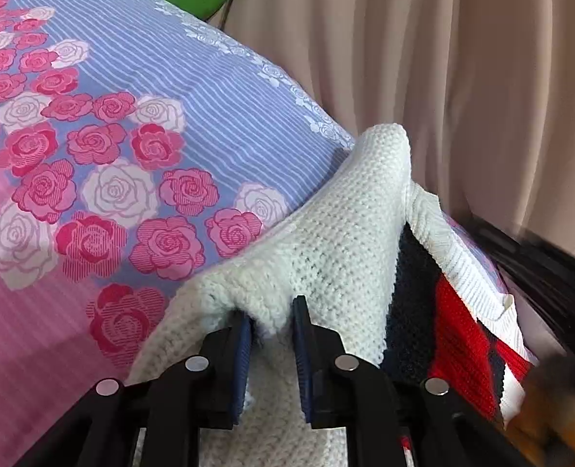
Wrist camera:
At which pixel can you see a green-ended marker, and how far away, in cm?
not visible
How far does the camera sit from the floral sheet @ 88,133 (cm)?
12.1
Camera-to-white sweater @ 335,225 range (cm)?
14.7
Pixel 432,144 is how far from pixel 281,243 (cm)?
32.2
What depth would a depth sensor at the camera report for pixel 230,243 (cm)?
13.8
